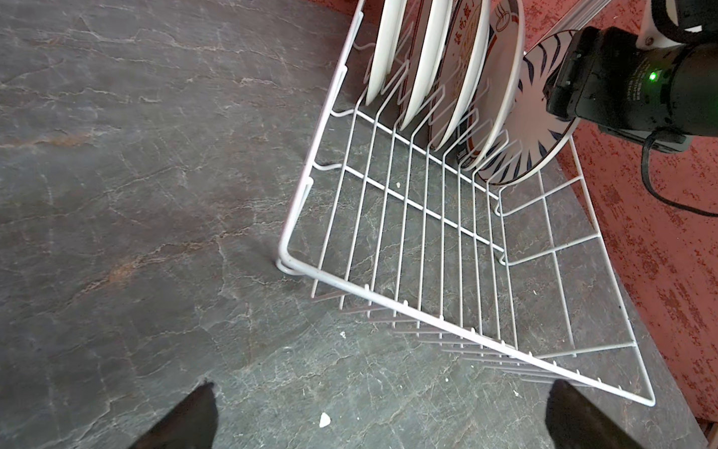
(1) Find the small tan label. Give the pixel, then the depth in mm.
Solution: small tan label not visible
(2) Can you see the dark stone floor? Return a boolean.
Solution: true
